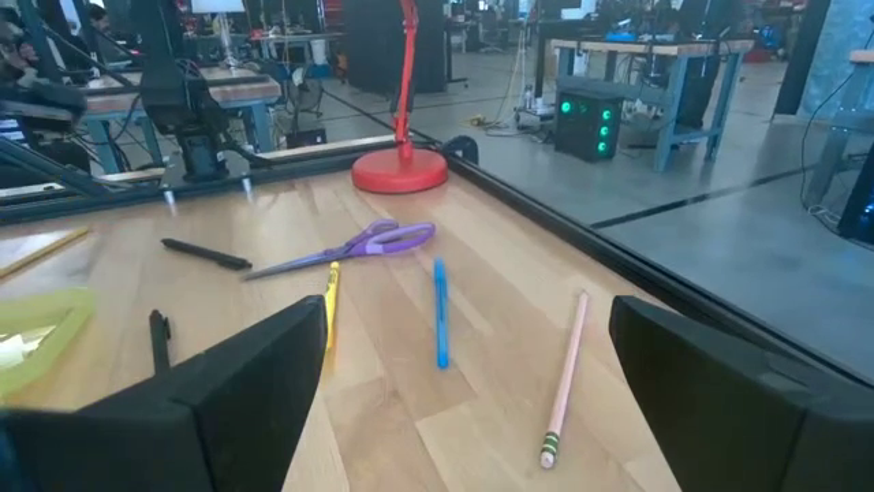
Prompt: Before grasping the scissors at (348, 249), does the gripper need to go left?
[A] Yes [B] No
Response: [A] Yes

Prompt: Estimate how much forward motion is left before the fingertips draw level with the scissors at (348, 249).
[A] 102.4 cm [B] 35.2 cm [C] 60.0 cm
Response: [B] 35.2 cm

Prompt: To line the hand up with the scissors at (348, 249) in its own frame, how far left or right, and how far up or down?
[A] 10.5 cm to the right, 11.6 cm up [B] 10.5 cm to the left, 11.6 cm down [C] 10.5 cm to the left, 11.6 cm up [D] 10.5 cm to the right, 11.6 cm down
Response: [B] 10.5 cm to the left, 11.6 cm down

